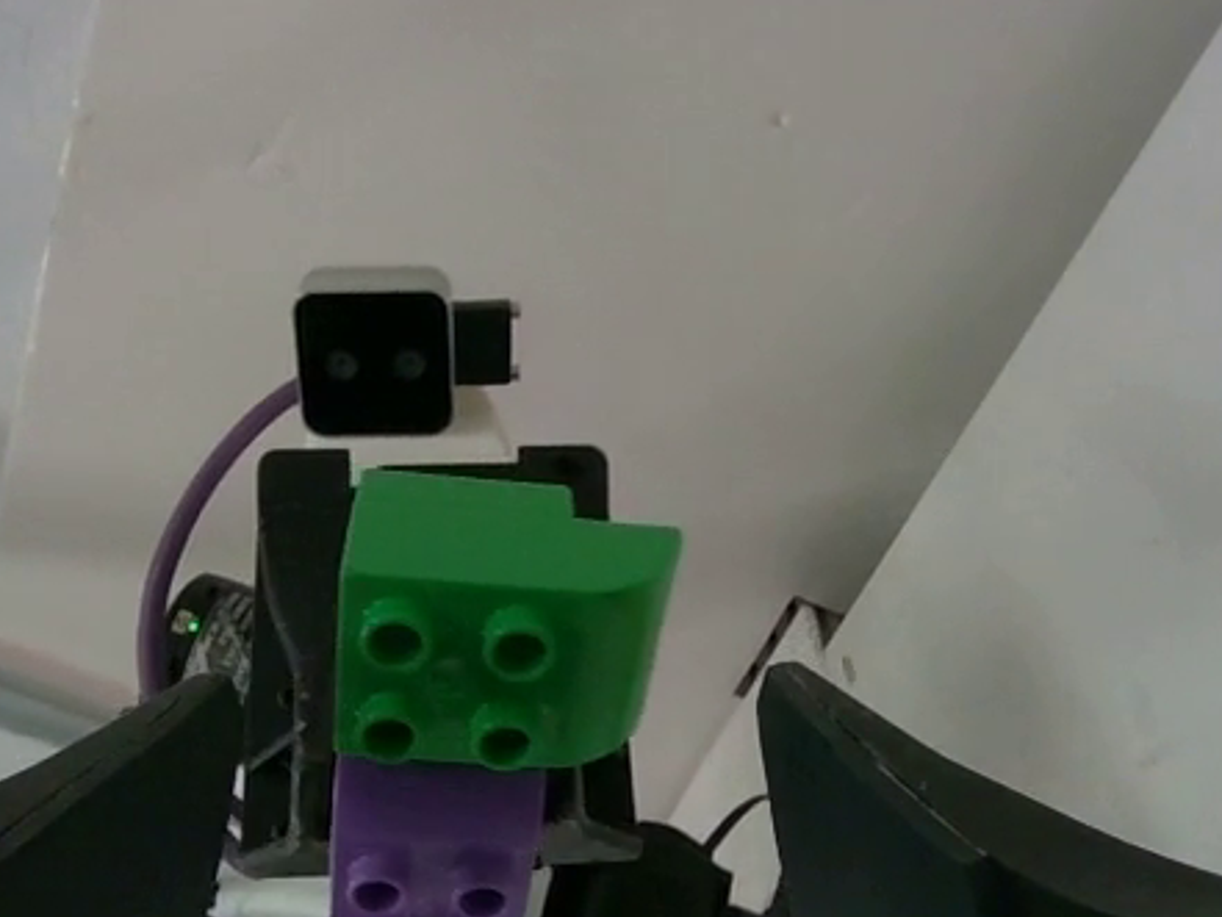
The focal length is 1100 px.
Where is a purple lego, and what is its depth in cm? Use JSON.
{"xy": [436, 840], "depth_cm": 15.9}
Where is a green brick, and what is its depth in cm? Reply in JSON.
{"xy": [497, 613], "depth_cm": 13.7}
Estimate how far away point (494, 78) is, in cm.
60.5
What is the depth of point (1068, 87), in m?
0.594
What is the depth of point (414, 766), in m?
0.155
